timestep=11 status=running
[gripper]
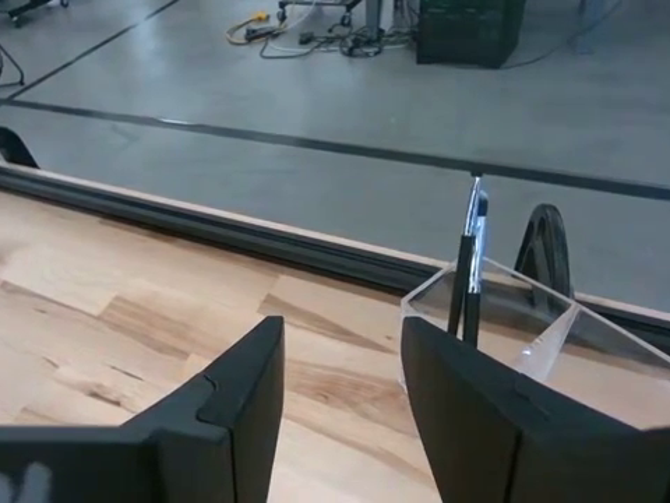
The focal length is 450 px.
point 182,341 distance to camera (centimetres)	31
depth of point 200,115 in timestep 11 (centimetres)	232
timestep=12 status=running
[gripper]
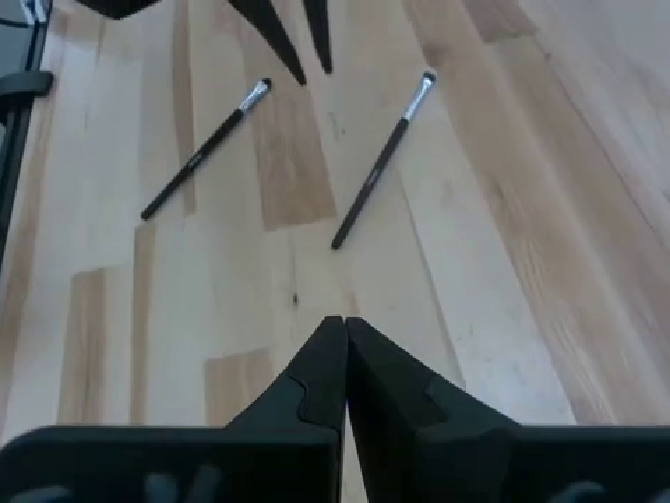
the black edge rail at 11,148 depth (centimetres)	34
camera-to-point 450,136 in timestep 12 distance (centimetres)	30
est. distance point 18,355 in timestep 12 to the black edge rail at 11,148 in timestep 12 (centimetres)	18
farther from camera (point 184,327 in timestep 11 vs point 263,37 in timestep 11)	point 263,37 in timestep 11
